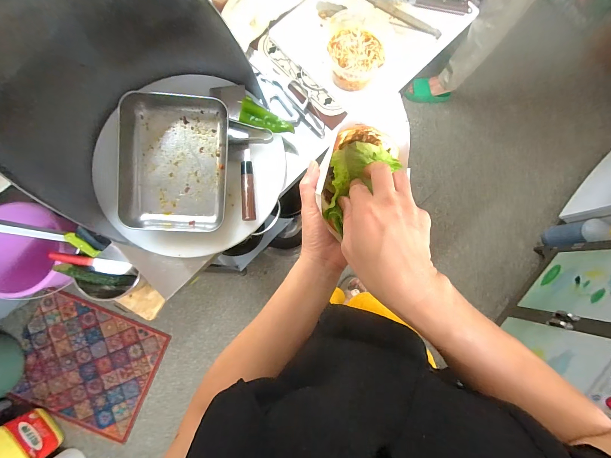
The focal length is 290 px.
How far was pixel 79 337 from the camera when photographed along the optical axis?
1268 millimetres

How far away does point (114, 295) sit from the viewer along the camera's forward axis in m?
1.02

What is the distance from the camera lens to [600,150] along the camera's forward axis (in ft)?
5.06

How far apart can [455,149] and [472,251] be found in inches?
21.49

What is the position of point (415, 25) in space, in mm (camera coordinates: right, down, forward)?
(253, -470, 666)

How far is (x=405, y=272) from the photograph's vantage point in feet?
0.79

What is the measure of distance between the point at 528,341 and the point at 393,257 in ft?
3.84

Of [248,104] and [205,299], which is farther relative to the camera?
[205,299]

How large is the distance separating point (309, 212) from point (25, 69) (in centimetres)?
58.9

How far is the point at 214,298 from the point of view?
134.6 centimetres

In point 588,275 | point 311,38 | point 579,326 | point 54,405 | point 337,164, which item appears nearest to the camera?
point 337,164

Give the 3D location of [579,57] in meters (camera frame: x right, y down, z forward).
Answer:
(1.433, -0.899, 1.513)

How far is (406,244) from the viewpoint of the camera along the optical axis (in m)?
0.24

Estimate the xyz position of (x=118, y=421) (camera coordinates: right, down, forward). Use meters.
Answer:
(-0.804, 0.826, 1.242)

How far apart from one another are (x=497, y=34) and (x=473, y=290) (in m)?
1.11

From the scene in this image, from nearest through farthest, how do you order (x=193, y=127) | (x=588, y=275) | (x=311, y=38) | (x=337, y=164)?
1. (x=337, y=164)
2. (x=193, y=127)
3. (x=311, y=38)
4. (x=588, y=275)

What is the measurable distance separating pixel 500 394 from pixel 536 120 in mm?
1840

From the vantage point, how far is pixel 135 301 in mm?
1067

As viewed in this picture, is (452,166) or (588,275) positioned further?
(452,166)

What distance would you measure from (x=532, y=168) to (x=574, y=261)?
576 mm

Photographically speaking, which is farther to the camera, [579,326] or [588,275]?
[588,275]

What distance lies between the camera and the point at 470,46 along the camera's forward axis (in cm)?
122.0

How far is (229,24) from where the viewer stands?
635 mm
